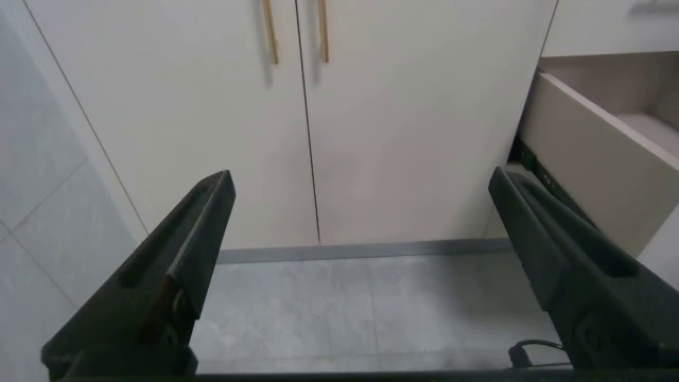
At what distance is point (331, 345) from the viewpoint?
0.807 metres

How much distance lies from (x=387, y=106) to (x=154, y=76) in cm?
41.1

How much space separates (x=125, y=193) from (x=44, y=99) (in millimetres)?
229

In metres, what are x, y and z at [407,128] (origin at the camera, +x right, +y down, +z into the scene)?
(0.136, -0.128, 0.676)

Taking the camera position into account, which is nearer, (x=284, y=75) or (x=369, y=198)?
(x=284, y=75)

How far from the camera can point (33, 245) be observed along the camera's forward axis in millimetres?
540

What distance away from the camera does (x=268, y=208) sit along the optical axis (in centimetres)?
79.3

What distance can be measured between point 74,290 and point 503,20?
2.868ft

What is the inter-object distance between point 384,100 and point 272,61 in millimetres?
210

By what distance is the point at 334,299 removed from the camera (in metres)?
0.891

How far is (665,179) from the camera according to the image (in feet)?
1.334

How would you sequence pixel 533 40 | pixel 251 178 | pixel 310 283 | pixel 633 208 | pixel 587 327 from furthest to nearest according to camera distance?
pixel 310 283
pixel 251 178
pixel 533 40
pixel 633 208
pixel 587 327

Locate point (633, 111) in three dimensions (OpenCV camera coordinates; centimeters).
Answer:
(68.6, -19.2, 79.1)

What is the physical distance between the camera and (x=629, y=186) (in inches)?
18.00

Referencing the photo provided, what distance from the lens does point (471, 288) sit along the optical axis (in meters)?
0.903

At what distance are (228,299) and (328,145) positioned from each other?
49.6 centimetres

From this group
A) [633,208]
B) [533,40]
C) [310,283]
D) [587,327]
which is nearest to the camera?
[587,327]

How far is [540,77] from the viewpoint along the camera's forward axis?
62.5 cm

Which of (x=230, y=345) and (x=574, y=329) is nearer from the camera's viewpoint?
(x=574, y=329)

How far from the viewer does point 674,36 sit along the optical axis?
59.8cm

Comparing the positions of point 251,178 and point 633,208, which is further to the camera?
point 251,178

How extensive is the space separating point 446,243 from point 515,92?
1.505ft

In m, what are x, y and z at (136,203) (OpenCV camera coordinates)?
(-0.440, 0.019, 0.753)
